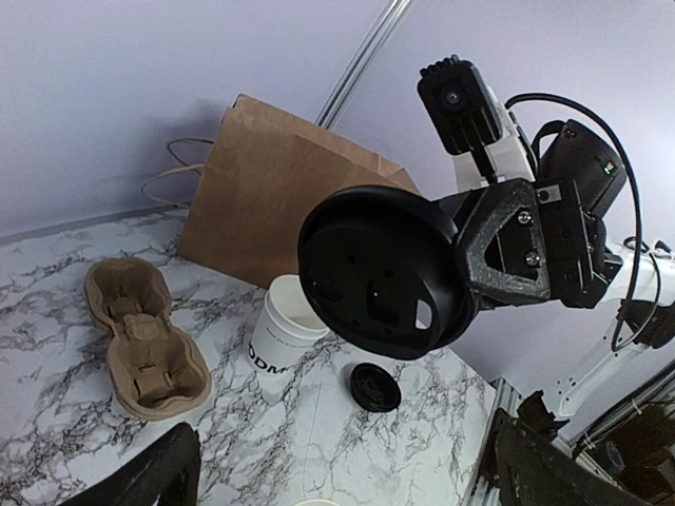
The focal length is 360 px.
Prompt: Is pixel [285, 245] more distant from the camera than 100 centimeters?
Response: no

Prompt: i need the depth for pixel [321, 327]
Use cm.
Response: 40.1

Prompt: Tell me the distance from the viewpoint to pixel [212, 264]. Use cm.
Response: 55.0

Prompt: Give me the depth of pixel [531, 90]. Use cm.
Response: 60.9

Prompt: how far away is pixel [386, 412] from pixel [531, 90]
Use cm.
Response: 67.1

Prompt: What depth does the camera see pixel [386, 412] at (cm)?
Response: 49.6

Prompt: Straight-line distance, pixel [232, 406] to pixel [439, 473] (cm)?
Response: 32.3

Prompt: does the camera sit more than 22 centimeters from pixel [439, 473]
Response: yes

